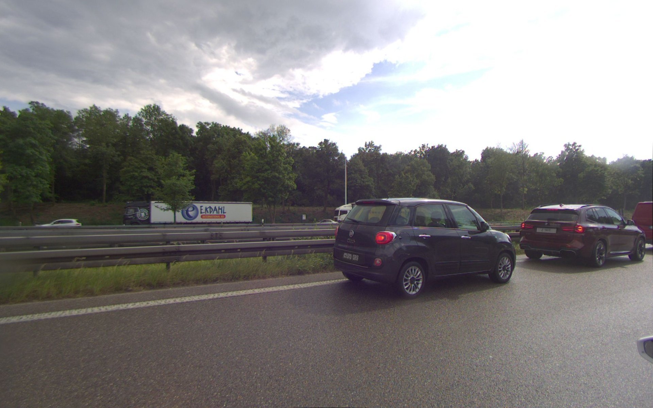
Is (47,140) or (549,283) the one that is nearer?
(549,283)

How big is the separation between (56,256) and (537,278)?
8.96m

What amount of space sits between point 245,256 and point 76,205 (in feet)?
208

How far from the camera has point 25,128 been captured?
46.5m

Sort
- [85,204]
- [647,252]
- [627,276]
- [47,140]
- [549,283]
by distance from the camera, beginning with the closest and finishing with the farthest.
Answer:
[549,283], [627,276], [647,252], [47,140], [85,204]

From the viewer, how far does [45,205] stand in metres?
54.4

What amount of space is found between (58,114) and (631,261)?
7225 centimetres

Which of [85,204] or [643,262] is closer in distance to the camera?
[643,262]

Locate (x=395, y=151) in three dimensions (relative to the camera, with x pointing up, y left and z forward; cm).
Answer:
(1211, -1522, 7712)

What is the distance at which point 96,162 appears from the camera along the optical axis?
222 ft

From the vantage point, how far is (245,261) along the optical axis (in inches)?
277

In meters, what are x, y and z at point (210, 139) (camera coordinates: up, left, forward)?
(12.12, 22.49, 63.57)

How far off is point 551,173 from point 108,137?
92606 mm

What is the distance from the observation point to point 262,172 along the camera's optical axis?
3654 centimetres

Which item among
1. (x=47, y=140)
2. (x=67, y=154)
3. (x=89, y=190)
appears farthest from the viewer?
(x=89, y=190)

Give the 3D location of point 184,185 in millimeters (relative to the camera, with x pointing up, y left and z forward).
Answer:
(2064, 14582, 33781)

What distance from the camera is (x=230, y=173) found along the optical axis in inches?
2111

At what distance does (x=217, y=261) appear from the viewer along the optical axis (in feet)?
23.6

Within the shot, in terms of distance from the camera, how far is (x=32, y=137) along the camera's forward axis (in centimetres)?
4628

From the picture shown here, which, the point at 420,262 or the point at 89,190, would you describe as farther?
the point at 89,190

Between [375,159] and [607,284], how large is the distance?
69.1 m

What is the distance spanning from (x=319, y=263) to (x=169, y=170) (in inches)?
1212

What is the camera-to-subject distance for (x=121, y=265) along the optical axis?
6.77 m
